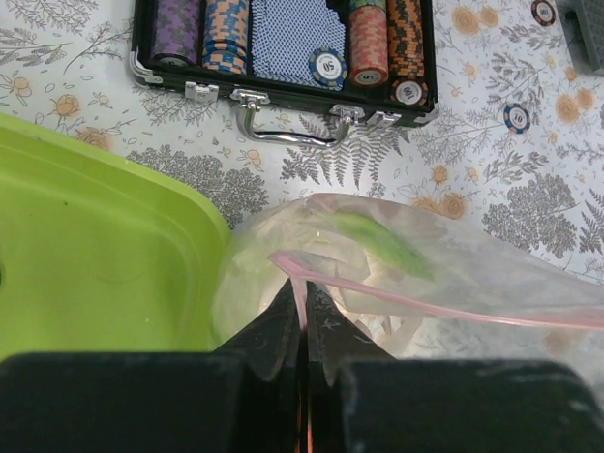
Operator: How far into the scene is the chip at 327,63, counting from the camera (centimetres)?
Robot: Approximately 40.9 cm.
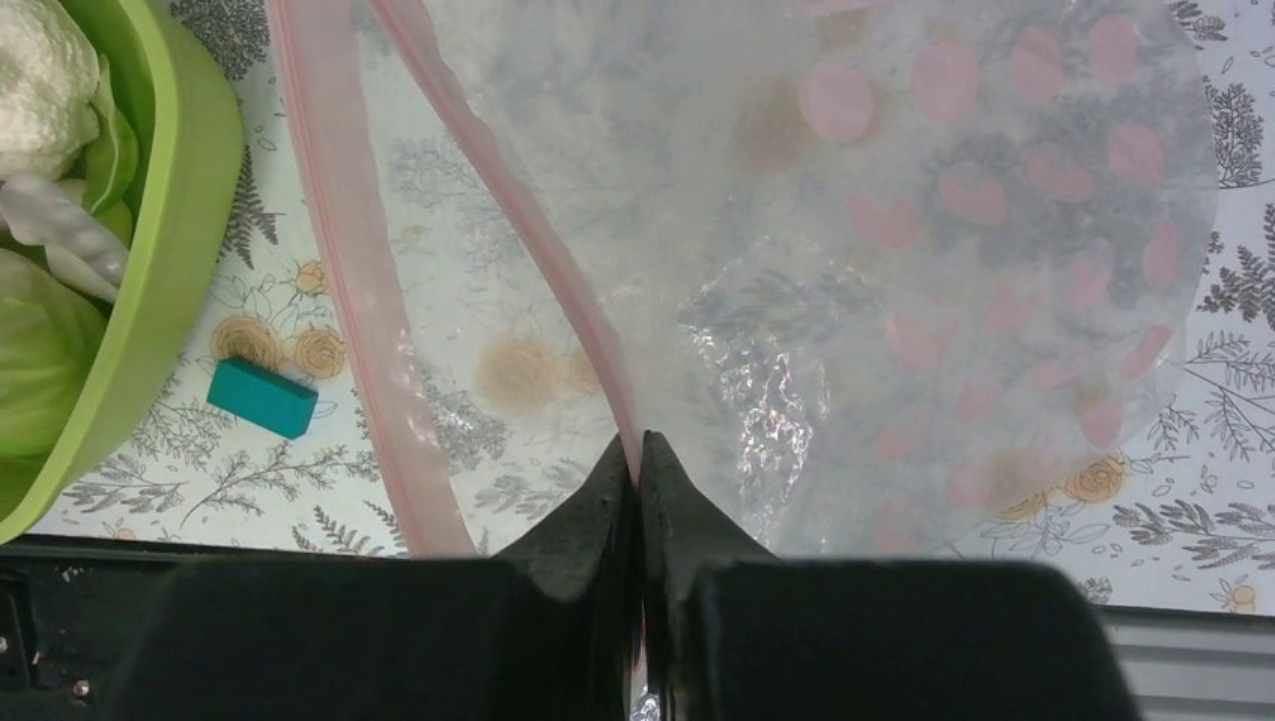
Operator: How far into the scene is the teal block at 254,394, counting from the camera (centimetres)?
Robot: Approximately 33.4 cm.
